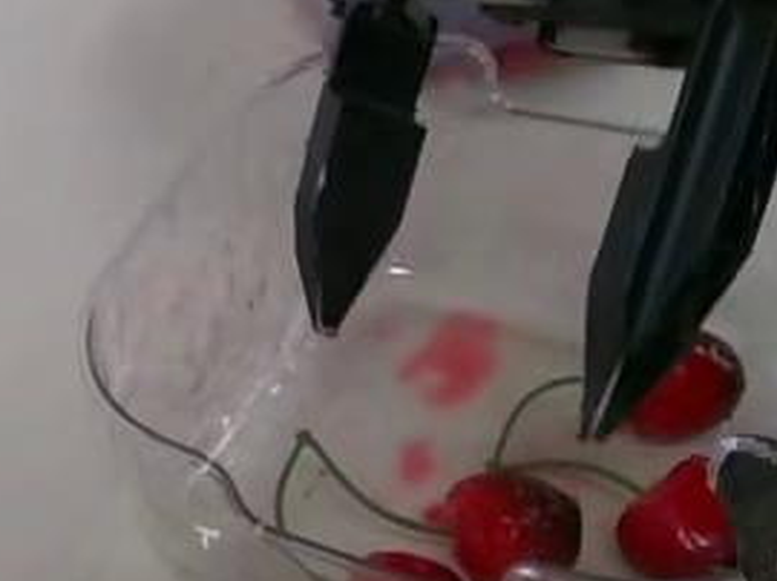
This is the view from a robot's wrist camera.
If a printed copy of the photo were rotated by 180 degrees twice, where would the fruit at pixel (507,519) be, left or right?
Answer: right
In a mirror-image copy of this picture, where would the fruit at pixel (507,519) be relative to the glossy red pinched cherry at pixel (674,533): right or left?
Answer: right
